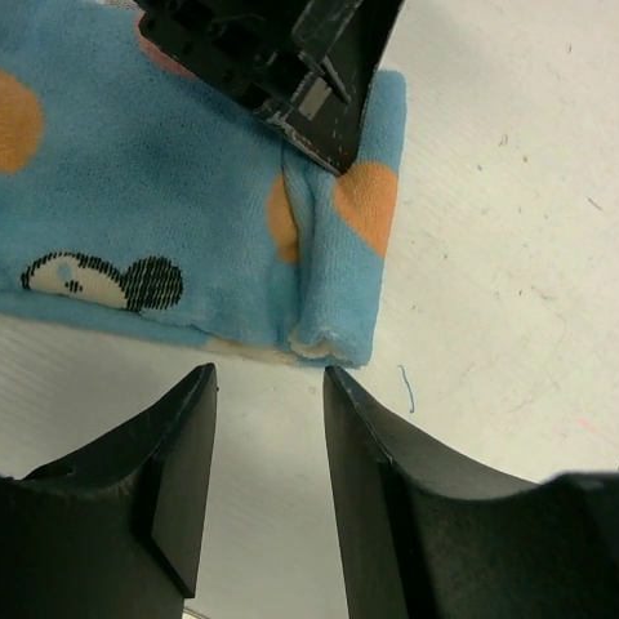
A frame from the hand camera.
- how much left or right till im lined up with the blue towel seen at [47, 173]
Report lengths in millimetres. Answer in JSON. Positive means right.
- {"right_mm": -82}
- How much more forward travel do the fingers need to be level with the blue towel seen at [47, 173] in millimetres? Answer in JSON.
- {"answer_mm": 78}
